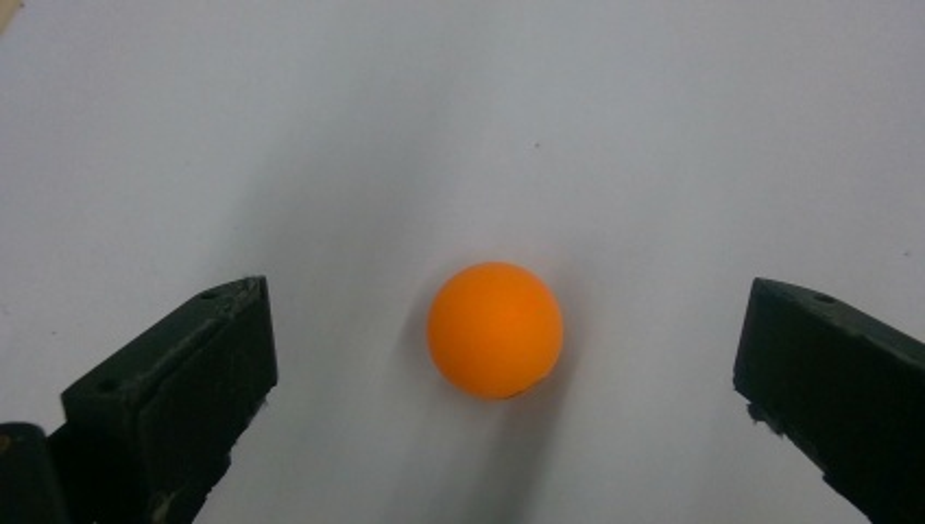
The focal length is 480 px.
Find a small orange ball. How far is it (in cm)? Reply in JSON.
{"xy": [496, 330], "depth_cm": 13.5}
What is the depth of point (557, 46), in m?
0.19
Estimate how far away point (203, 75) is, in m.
0.21
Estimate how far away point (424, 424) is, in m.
0.17
